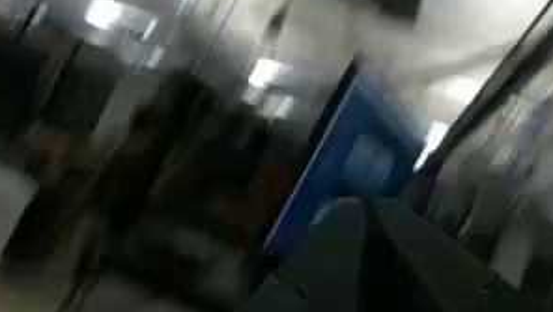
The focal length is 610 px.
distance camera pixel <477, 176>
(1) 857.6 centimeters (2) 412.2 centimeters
(2) 412.2 centimeters
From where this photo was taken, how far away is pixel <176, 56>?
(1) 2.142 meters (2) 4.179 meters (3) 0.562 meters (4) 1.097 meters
(2) 4.179 meters
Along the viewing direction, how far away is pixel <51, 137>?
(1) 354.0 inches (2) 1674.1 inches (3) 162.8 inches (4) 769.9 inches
(3) 162.8 inches
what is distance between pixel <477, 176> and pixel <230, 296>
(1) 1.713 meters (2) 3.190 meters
(2) 3.190 meters
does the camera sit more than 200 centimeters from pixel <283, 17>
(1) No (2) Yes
(2) Yes
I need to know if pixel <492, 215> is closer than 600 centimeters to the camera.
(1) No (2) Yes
(2) Yes
